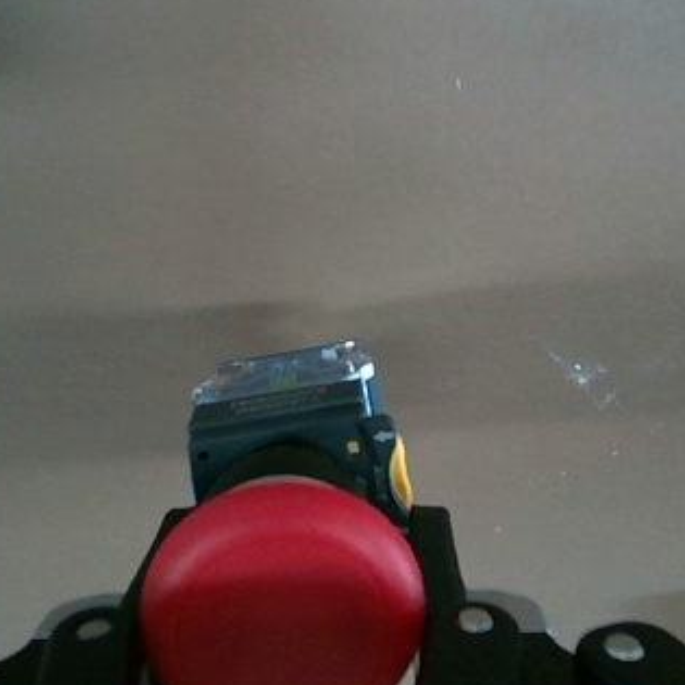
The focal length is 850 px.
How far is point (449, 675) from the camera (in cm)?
10.2
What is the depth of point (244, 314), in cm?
21.4
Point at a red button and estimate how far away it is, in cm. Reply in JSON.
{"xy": [283, 603], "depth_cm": 11.7}
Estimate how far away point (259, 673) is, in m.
0.118
